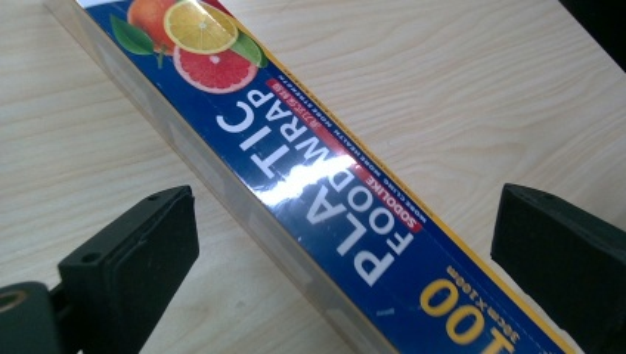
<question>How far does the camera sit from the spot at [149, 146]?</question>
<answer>The camera is separated from the spot at [149, 146] by 166mm.</answer>
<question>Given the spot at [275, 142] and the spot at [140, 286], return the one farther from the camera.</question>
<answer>Comparing the spot at [140, 286] and the spot at [275, 142], the more distant object is the spot at [275, 142].</answer>
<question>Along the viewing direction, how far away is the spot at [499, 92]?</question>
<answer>The spot at [499, 92] lies at roughly 262mm from the camera.</answer>
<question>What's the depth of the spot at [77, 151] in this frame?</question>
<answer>From the lens, the spot at [77, 151] is about 156mm away.</answer>
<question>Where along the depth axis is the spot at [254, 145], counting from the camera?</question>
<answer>From where the picture was taken, the spot at [254, 145] is about 122mm away.</answer>
